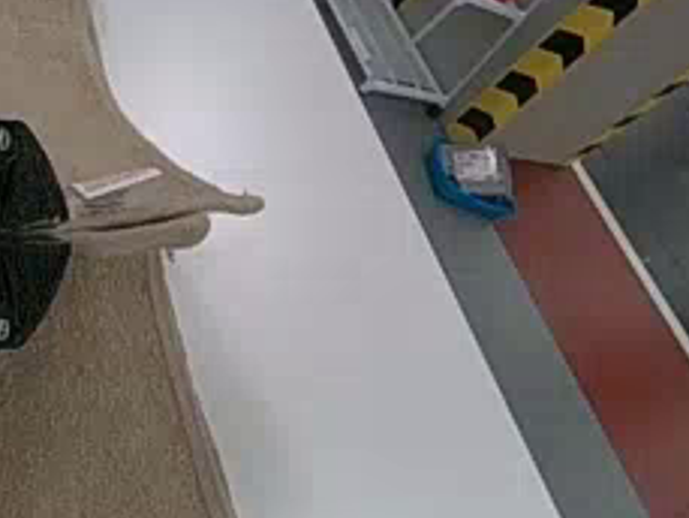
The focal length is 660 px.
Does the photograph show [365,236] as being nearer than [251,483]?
No

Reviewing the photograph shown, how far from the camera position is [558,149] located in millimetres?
2704

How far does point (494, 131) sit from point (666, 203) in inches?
63.21

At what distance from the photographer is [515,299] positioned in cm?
211.5

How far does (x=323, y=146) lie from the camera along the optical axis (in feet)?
1.547

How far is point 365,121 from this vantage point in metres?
0.523

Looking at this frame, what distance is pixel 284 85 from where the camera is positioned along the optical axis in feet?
1.585

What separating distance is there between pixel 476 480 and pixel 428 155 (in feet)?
6.071

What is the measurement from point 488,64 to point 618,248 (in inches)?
41.63

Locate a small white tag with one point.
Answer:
(118,185)

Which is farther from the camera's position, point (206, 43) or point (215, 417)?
point (206, 43)

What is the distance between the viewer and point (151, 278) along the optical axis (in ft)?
1.015

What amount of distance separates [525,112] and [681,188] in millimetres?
1908

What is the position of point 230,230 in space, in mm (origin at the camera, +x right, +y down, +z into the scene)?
(-67, -17, 373)

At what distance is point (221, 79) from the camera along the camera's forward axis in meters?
0.441

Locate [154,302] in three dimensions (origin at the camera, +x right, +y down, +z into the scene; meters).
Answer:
(-0.091, 0.021, 0.306)

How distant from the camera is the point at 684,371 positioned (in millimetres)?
2577

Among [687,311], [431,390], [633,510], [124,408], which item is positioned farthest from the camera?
[687,311]
